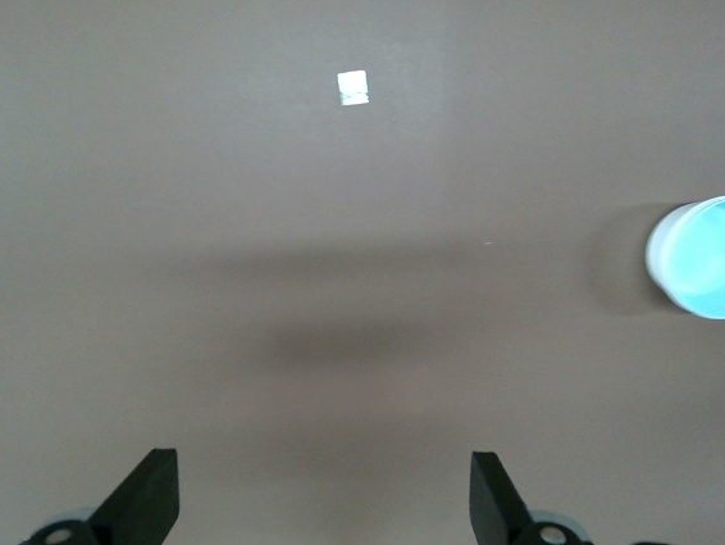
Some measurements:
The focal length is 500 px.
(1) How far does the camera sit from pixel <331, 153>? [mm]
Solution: 493 mm
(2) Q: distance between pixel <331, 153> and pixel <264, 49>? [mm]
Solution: 115 mm
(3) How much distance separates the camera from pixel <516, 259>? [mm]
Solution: 524 mm
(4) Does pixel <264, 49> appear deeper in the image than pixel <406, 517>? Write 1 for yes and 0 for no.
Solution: 0
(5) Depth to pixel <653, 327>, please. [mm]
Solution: 547 mm
